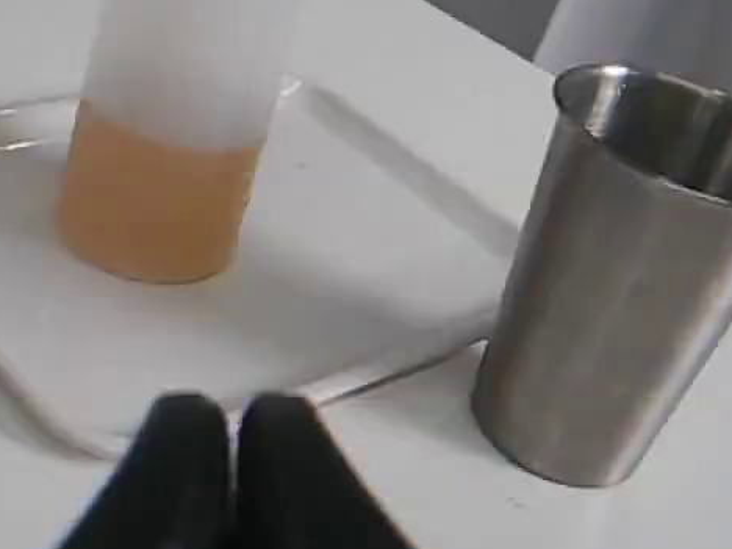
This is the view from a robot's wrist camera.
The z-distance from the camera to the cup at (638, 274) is 17.6 inches.
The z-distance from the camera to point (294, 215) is 23.5 inches.
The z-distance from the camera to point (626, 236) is 17.4 inches.
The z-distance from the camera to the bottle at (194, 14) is 18.0 inches.
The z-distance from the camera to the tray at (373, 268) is 22.9 inches.
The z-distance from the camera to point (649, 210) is 17.1 inches.
